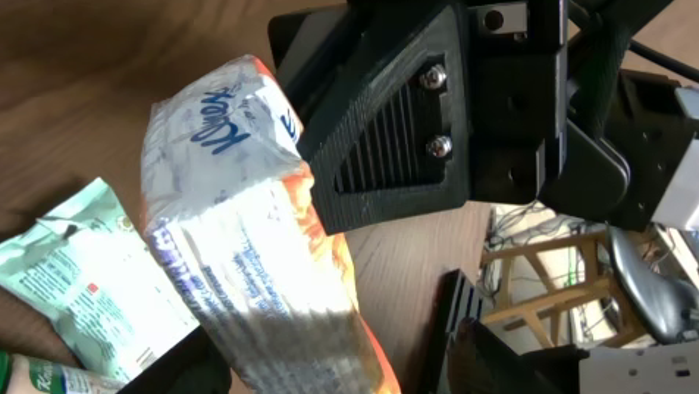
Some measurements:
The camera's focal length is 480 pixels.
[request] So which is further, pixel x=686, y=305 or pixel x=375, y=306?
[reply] pixel x=686, y=305
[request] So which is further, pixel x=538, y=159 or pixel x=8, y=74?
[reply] pixel x=8, y=74
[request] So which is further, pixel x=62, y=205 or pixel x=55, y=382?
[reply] pixel x=62, y=205
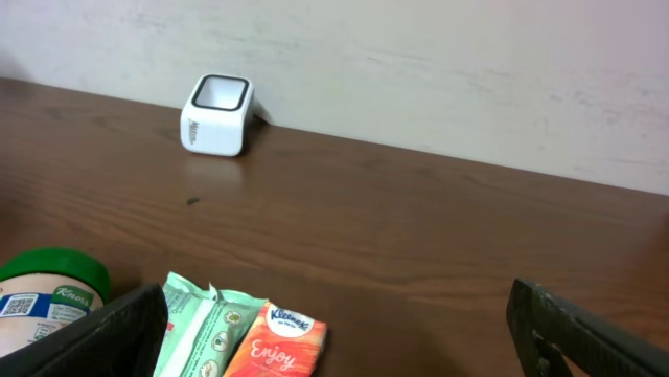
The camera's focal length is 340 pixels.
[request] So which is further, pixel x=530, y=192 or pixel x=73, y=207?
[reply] pixel x=530, y=192
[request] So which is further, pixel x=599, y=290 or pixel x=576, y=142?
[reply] pixel x=576, y=142
